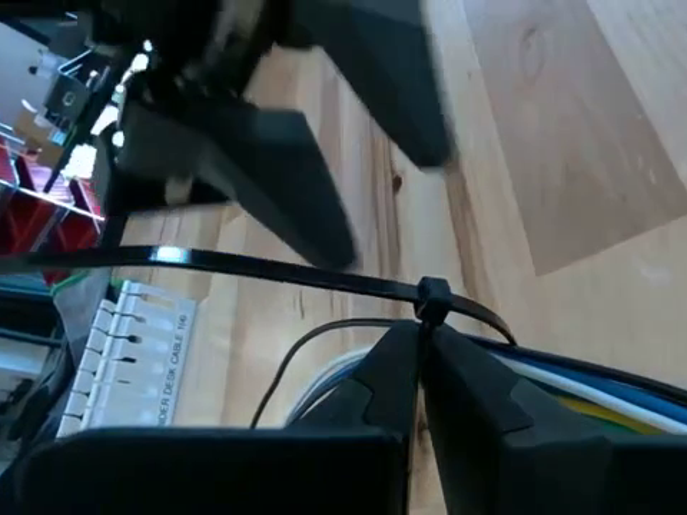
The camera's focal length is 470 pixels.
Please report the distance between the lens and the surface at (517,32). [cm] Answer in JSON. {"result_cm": 18.6}
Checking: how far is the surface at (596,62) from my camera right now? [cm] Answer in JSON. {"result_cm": 15.1}
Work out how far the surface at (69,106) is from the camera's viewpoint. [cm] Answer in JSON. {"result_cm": 237.9}
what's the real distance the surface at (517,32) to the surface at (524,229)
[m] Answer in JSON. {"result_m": 0.093}
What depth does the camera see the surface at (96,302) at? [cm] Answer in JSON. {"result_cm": 44.9}
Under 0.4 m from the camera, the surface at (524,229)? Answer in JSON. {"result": true}
